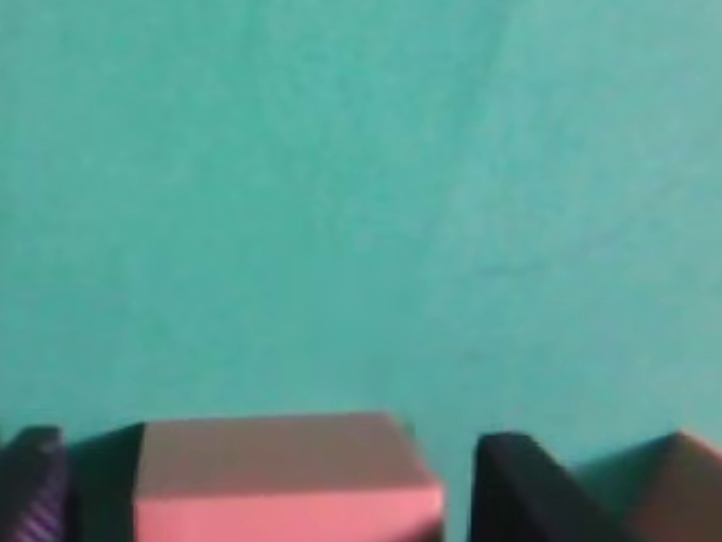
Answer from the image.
distance from camera to the point at (x=498, y=265): 5 in
the point at (x=418, y=514) depth from viewpoint: 4 in
the point at (x=520, y=43) camera range: 5 in
